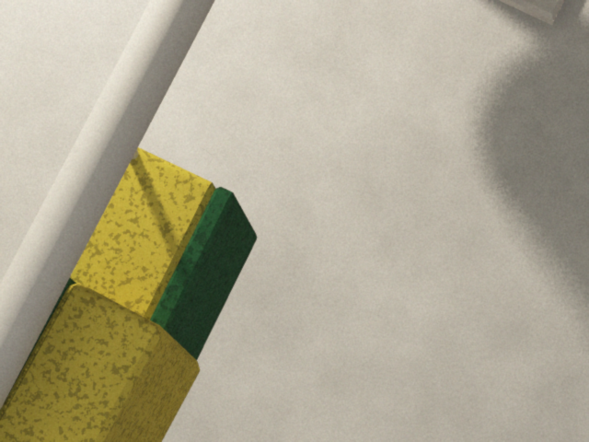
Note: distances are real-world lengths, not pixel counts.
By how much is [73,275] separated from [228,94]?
0.299 meters

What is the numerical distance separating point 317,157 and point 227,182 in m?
0.041

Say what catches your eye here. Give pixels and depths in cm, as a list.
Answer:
- sponge [168, 249]: 59.1 cm

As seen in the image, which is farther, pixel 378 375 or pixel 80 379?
pixel 378 375

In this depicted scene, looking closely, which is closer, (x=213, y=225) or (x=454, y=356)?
(x=213, y=225)

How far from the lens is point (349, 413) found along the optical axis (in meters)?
0.853

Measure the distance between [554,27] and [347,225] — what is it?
12.7 cm

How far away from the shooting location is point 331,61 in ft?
2.884

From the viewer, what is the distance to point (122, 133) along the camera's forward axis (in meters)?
0.554

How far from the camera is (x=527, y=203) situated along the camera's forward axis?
863mm

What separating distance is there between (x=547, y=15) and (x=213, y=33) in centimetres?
14.8

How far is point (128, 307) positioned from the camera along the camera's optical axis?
1.932ft

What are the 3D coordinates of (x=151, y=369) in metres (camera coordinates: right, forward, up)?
(-0.042, 0.577, -0.043)

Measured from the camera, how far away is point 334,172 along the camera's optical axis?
871mm

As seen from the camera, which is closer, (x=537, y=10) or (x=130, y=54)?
(x=130, y=54)

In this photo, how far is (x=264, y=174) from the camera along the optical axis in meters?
0.873

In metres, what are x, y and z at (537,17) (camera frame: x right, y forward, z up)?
(0.108, 0.873, 0.090)

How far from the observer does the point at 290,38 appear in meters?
0.882
